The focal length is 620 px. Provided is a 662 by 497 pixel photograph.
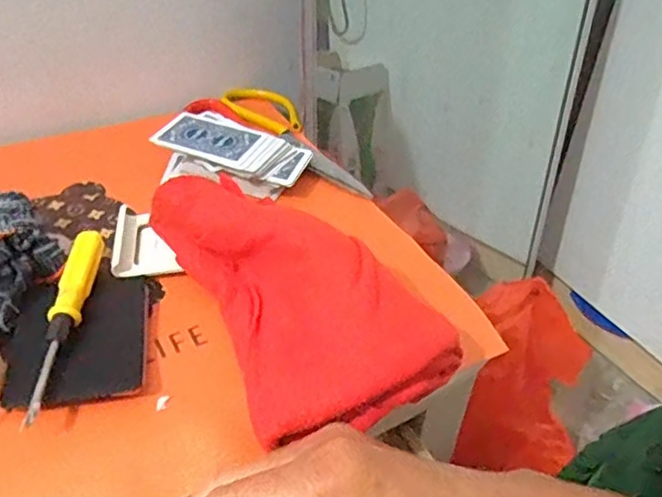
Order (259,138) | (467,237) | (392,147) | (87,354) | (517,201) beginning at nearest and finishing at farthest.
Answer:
(87,354) < (259,138) < (517,201) < (467,237) < (392,147)

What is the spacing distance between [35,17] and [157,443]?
0.402 metres

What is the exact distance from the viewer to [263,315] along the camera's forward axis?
37.9 cm

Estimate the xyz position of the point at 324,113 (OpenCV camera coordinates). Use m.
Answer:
(-0.013, -0.289, 1.323)

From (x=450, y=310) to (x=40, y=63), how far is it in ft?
1.389

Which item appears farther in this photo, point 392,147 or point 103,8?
point 392,147

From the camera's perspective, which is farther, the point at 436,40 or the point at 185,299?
the point at 436,40

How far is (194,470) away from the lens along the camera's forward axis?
1.069ft

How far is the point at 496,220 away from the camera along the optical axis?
3.939ft

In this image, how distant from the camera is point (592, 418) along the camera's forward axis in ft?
3.224

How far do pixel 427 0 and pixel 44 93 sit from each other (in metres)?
0.831

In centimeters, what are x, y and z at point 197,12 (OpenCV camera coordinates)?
(-12.8, -22.6, 59.1)

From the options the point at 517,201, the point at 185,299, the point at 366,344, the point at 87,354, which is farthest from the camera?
the point at 517,201

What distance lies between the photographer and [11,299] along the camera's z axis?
38.5 centimetres

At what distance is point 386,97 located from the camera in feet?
4.459

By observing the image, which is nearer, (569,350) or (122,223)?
(122,223)

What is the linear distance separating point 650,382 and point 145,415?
0.925 m

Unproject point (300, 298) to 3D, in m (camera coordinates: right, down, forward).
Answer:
(-0.018, 0.030, 0.370)

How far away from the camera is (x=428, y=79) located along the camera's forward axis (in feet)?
4.060

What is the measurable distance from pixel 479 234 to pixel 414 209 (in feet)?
1.291

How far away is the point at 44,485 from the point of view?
0.318 meters

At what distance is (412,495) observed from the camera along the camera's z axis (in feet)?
0.715

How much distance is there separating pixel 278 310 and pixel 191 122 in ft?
0.814
